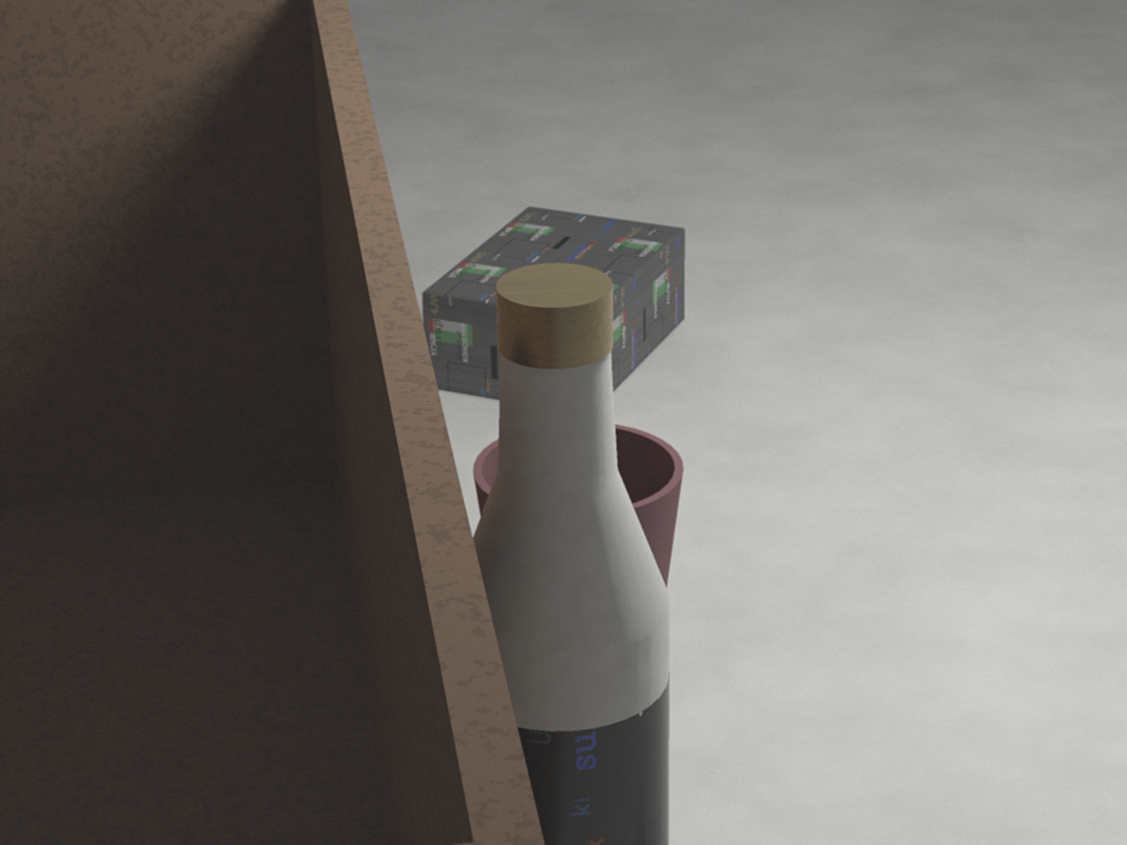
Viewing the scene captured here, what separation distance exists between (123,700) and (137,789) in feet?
0.19

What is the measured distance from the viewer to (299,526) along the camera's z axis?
1.01m

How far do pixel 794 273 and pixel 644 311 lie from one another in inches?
5.25

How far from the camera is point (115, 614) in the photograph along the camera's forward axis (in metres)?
0.95

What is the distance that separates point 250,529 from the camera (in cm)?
101.2

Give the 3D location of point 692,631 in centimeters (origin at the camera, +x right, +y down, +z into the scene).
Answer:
(4.8, 7.8, 93.9)

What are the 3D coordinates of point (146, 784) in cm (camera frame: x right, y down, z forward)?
(-14.1, 12.2, 84.6)

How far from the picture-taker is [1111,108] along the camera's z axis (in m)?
1.48

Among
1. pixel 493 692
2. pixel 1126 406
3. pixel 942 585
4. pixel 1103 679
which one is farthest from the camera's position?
pixel 1126 406

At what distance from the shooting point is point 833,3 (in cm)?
168.9

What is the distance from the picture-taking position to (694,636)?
0.94 meters

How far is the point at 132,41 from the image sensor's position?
95.7cm

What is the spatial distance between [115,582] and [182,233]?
0.461ft

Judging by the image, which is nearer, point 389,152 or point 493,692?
point 493,692

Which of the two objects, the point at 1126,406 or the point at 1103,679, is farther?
the point at 1126,406

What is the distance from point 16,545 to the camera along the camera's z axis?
1.00 metres

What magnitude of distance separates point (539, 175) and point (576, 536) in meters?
0.76

